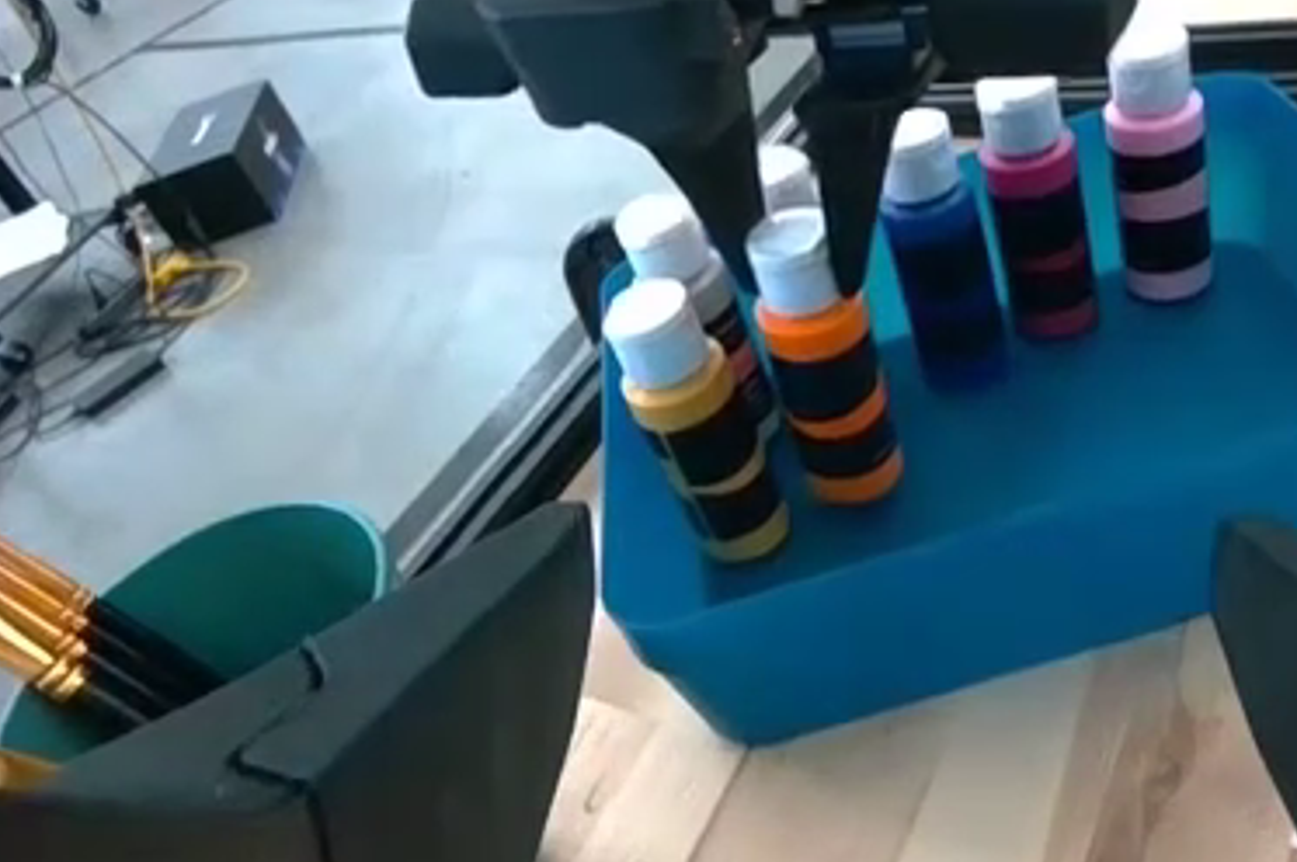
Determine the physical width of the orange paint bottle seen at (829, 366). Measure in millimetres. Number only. 32
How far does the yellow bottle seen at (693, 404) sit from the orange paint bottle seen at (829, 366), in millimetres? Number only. 42
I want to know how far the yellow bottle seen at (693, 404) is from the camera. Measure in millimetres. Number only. 338
